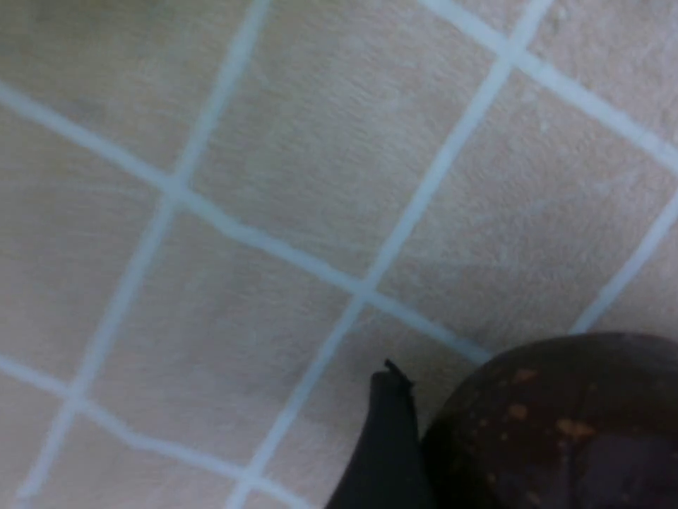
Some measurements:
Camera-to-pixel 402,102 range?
4.4 inches
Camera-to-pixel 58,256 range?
4.8 inches
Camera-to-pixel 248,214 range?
4.6 inches
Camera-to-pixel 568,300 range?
4.8 inches
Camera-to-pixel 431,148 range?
4.5 inches
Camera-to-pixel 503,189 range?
4.6 inches
